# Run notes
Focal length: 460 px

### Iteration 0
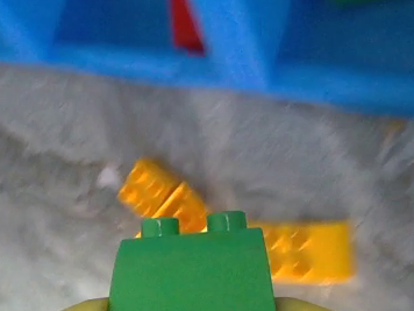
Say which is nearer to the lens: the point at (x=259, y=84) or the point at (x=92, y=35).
the point at (x=259, y=84)

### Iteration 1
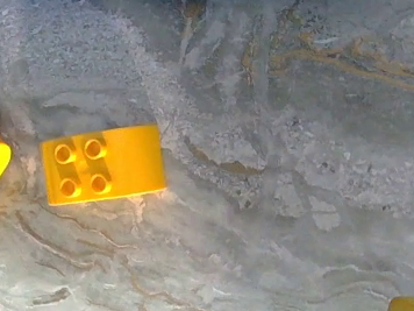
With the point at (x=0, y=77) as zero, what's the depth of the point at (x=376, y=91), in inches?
-1.9 inches
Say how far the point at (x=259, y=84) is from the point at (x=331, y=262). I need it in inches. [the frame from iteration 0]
4.2 inches
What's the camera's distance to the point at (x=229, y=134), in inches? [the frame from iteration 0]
11.5 inches
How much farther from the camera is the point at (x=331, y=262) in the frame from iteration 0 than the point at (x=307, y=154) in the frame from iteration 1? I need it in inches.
1.8 inches
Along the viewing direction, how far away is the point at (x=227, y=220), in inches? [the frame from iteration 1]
8.4 inches
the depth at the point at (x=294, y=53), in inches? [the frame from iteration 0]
9.6 inches
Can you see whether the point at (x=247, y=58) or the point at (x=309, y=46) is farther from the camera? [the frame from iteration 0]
the point at (x=309, y=46)
